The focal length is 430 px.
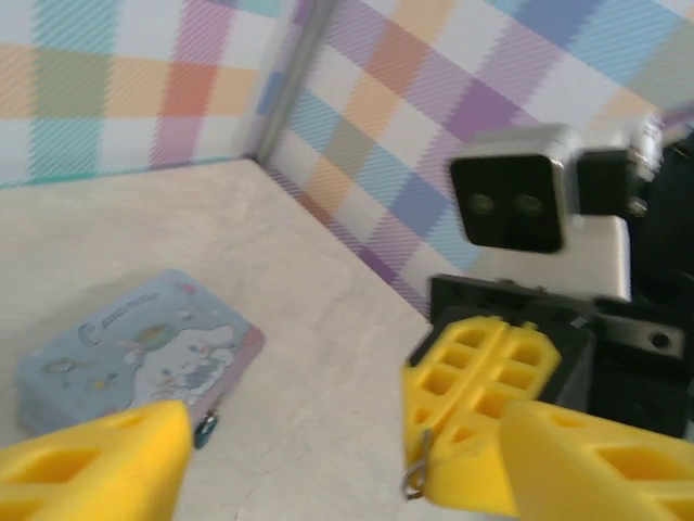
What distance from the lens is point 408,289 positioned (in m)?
0.808

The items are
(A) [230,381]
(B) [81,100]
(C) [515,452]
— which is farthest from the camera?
(B) [81,100]

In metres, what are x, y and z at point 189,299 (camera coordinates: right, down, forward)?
(-0.151, 0.037, 0.423)

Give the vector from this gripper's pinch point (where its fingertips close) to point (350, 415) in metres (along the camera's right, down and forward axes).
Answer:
(0.011, 0.147, 0.413)

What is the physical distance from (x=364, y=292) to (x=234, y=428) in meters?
0.329

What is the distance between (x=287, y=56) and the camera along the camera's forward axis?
30.61 inches

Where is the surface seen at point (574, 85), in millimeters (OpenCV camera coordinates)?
(323, -244, 583)

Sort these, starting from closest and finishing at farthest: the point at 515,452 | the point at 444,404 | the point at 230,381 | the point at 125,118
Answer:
1. the point at 515,452
2. the point at 444,404
3. the point at 230,381
4. the point at 125,118

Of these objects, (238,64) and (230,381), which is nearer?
(230,381)

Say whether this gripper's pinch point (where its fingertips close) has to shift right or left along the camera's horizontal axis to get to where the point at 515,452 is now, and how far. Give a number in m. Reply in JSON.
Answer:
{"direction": "right", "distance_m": 0.035}

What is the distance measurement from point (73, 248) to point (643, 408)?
551 mm

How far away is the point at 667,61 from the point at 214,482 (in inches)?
27.79

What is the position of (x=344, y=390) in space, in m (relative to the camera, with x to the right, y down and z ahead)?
(0.004, 0.159, 0.529)

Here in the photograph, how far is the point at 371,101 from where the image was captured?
0.748 meters

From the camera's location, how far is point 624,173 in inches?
5.37

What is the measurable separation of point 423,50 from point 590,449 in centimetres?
71.8

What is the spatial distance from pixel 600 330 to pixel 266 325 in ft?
1.443

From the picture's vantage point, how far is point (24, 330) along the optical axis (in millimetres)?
402

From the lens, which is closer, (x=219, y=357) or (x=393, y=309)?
(x=219, y=357)

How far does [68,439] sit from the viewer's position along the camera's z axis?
72 millimetres

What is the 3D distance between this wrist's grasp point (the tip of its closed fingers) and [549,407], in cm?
4.2

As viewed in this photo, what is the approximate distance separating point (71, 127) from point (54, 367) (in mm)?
373

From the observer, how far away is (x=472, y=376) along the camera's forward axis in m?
0.138

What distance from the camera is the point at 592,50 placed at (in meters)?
0.563

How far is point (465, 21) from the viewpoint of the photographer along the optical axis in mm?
633

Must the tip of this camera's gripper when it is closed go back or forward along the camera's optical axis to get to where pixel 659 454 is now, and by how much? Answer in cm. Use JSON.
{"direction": "back", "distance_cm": 2.5}

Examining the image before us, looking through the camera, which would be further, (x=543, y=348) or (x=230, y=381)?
(x=230, y=381)
